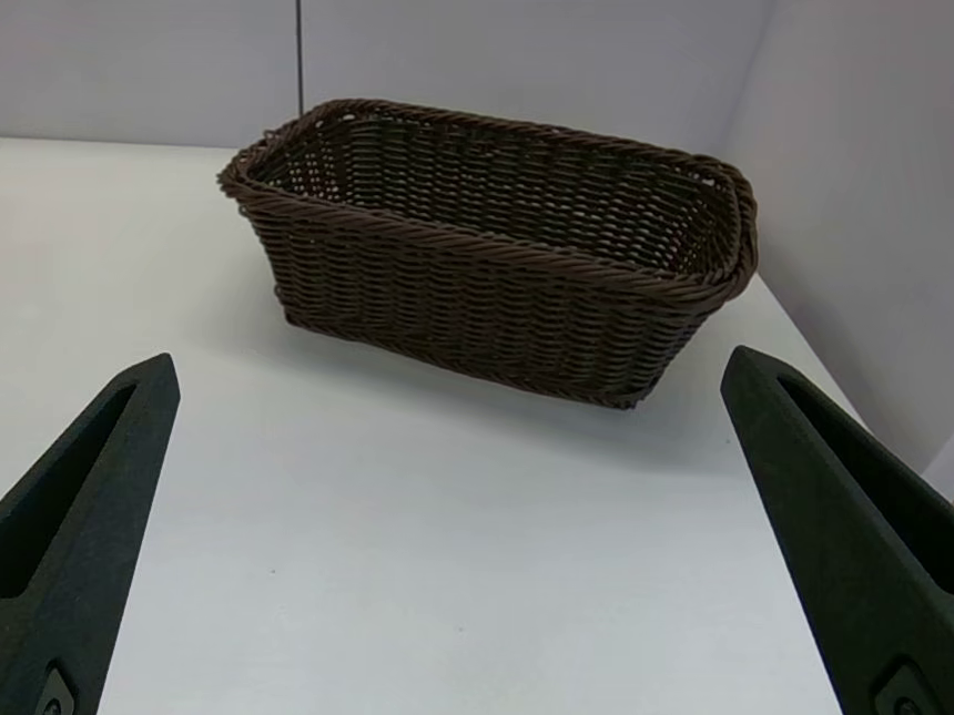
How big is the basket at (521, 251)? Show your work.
True size ~ 25.7 cm
Edges: (232, 197), (734, 296)
Size in pixels = sqrt((734 - 232)**2 + (296 - 197)**2) = 512 px
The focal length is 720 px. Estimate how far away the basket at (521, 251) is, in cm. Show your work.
Distance from the camera = focal length * true size / size in pixels = 720 * 25.7 / 512 = 36.1 cm
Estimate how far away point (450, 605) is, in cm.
30.4
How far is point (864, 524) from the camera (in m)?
0.08
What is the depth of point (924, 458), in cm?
40.8
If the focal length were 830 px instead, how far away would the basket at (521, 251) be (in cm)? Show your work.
Distance from the camera = focal length * true size / size in pixels = 830 * 25.7 / 512 = 41.7 cm
